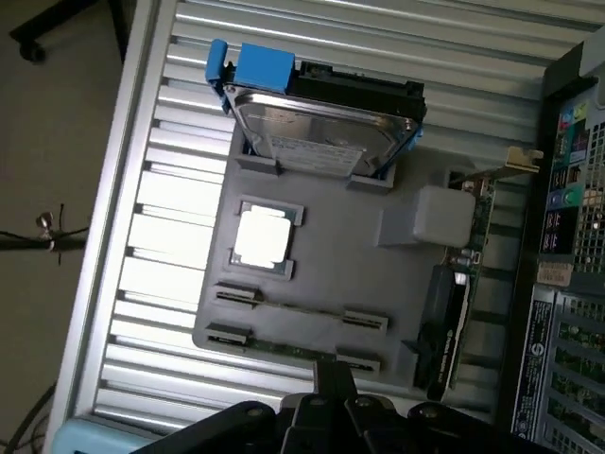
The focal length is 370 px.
depth at the tray at pixel x=325, y=250 (centimeters) ... 32.5
real distance the surface at x=249, y=308 to the tray at pixel x=325, y=250 (centimeters) ... 8.2
the upright green expansion card at pixel x=453, y=311 vs the hard drive at pixel x=321, y=128 nearer camera ... hard drive
the surface at x=65, y=186 camera depth (centimeters) ... 122.2
line length the CPU at pixel x=262, y=238 to the hard drive at pixel x=321, y=128 (centimeters) ... 13.4
the CPU at pixel x=262, y=238 depth estimate (centimeters) ... 31.3
farthest of the surface at x=216, y=161 and the surface at x=265, y=93 ... surface at x=216, y=161
